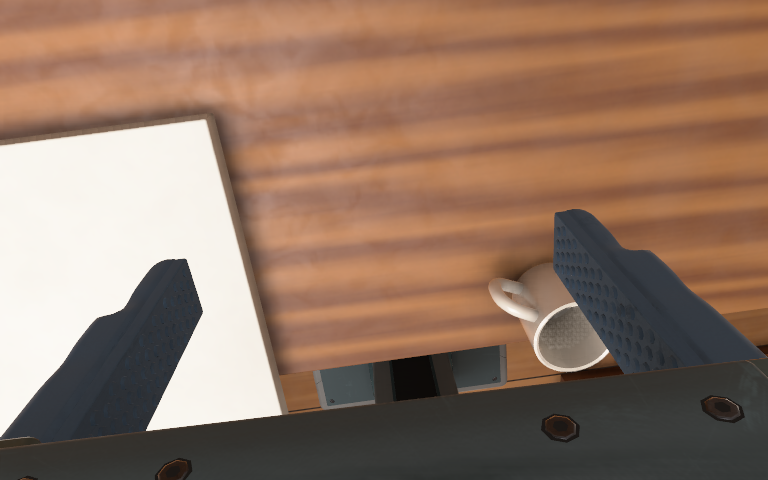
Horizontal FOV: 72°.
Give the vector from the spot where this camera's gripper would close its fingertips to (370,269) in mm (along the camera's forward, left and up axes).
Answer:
(318, 9, -20)

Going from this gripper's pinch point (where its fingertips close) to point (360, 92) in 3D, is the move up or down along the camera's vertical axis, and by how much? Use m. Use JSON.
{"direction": "up", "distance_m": 0.123}

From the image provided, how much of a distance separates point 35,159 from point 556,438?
0.444 metres

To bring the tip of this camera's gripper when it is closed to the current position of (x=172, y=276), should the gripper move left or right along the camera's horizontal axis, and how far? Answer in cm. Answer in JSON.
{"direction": "left", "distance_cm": 5.6}

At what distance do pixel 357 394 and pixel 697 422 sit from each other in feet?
3.846

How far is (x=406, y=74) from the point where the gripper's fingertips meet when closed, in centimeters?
28.4

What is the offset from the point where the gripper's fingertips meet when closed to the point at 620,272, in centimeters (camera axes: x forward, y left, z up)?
(-4.0, -5.9, 0.0)

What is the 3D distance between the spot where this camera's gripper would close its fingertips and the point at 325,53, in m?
0.284

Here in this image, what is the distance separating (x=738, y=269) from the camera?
0.506 m

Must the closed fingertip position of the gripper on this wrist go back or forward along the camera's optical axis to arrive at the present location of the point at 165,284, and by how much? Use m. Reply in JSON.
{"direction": "back", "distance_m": 0.018}

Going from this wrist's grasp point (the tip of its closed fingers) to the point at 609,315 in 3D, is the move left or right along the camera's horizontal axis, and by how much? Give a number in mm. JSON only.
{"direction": "right", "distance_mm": 57}

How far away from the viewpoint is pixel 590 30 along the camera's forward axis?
16.01 inches

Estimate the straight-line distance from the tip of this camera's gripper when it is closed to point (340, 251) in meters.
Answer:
0.311

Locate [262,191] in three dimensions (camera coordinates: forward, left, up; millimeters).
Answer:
(445, 102, 41)

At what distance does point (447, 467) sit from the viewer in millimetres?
65

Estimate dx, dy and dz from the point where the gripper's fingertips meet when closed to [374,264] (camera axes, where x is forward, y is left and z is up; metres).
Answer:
(0.316, 0.005, -0.015)

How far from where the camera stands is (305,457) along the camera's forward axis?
0.069 m

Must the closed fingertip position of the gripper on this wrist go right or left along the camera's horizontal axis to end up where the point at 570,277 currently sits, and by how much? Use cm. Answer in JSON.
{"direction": "right", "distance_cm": 5.6}

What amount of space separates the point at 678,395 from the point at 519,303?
1.358 ft

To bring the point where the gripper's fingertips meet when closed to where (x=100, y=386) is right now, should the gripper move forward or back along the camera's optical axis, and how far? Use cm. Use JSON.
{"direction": "back", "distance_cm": 5.5}
